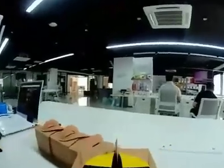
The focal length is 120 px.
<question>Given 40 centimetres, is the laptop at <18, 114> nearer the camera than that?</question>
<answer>no</answer>
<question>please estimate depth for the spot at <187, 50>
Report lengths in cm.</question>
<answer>376.9 centimetres</answer>
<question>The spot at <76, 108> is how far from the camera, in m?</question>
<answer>1.130 metres</answer>
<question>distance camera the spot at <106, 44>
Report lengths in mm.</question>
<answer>4080 millimetres</answer>
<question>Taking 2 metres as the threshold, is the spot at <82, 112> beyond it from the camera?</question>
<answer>no</answer>
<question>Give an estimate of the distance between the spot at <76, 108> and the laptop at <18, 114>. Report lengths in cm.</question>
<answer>58.5 centimetres</answer>
